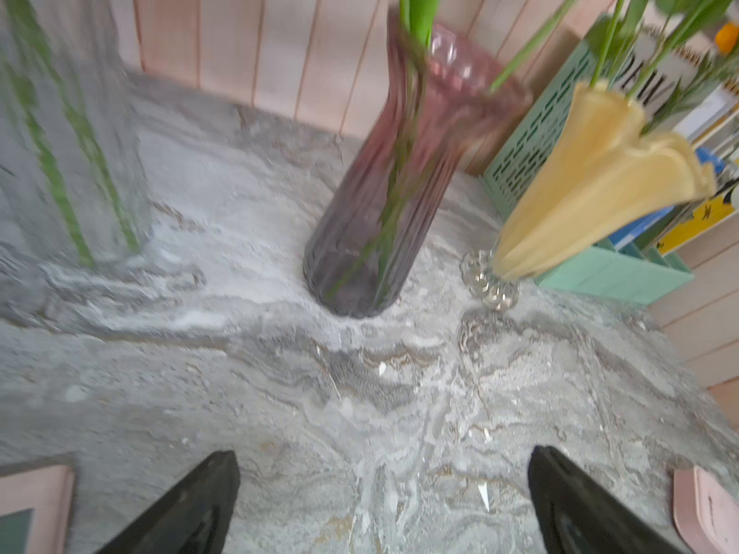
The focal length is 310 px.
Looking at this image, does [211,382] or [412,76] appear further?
[211,382]

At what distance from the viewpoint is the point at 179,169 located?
1.087 feet

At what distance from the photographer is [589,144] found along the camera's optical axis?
0.856 feet

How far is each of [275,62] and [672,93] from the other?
0.488 metres

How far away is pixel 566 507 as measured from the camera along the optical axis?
7.3 centimetres

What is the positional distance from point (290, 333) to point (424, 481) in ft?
0.517

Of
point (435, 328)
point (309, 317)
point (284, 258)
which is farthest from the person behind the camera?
point (435, 328)

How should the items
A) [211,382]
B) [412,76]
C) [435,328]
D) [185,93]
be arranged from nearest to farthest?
[412,76], [211,382], [435,328], [185,93]

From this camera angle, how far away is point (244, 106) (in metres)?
0.436

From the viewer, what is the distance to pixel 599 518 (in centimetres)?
6.3

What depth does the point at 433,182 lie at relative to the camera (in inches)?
8.49

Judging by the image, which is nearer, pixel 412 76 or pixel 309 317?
pixel 412 76

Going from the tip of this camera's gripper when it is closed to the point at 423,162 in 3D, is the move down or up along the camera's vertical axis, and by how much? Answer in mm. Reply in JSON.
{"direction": "up", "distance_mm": 122}

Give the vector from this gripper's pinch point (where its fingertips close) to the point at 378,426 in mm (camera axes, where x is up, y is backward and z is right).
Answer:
(-64, -160, 4)

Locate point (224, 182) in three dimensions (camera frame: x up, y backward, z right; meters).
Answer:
(0.095, -0.344, -0.156)

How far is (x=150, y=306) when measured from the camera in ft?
0.798

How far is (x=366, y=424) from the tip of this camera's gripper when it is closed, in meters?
0.169

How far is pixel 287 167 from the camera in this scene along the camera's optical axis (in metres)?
0.398

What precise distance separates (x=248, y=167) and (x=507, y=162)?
43.9 centimetres

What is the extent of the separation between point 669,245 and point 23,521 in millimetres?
854

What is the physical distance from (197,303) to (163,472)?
0.373 ft

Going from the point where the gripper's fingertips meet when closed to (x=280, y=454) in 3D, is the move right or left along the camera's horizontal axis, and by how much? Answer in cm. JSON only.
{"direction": "left", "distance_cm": 6.7}

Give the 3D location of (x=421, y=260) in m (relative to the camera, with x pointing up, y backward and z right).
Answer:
(0.019, -0.394, 0.067)

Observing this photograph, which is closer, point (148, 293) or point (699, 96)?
point (148, 293)

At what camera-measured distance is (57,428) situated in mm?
186

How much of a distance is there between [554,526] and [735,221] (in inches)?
30.65

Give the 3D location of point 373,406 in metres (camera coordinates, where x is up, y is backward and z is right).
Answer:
(-0.103, -0.262, 0.004)
